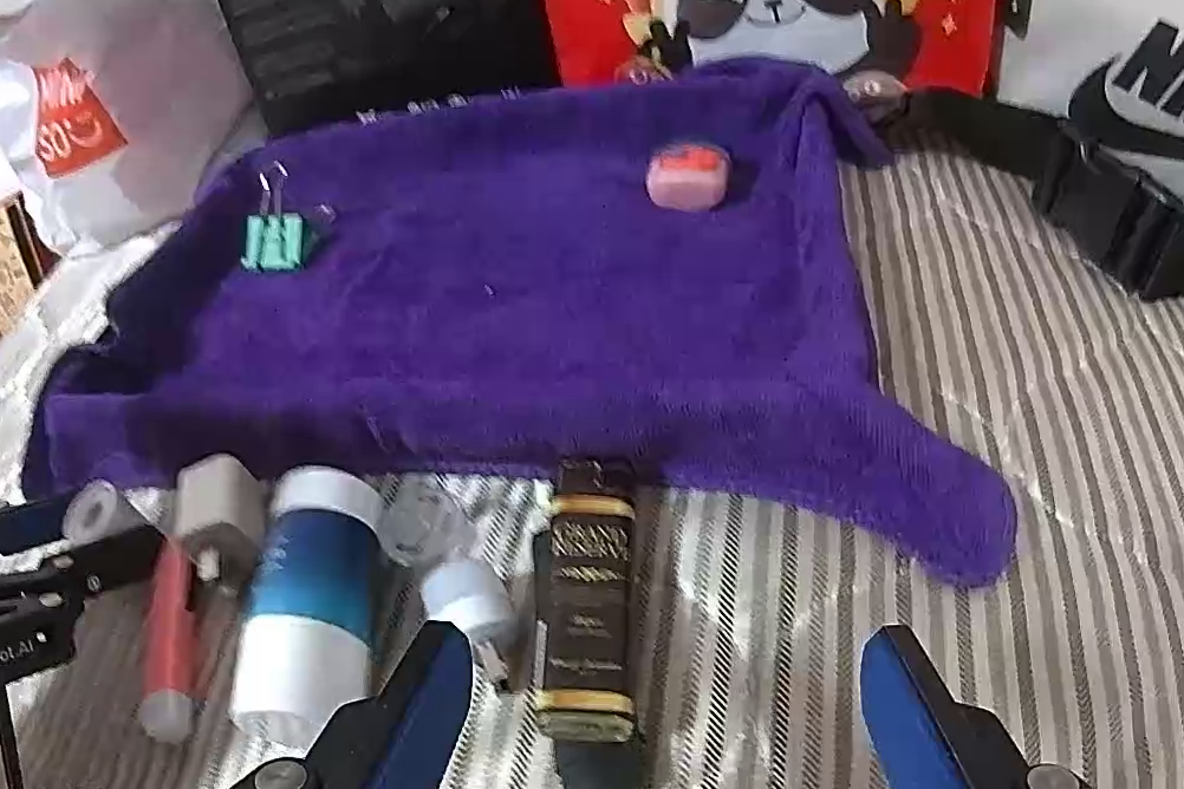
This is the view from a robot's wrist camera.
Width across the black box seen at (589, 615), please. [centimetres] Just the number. 2.1
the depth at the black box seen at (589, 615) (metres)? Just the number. 0.172
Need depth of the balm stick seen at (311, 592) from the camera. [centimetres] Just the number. 17.1
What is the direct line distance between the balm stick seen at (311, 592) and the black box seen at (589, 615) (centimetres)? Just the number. 7.4
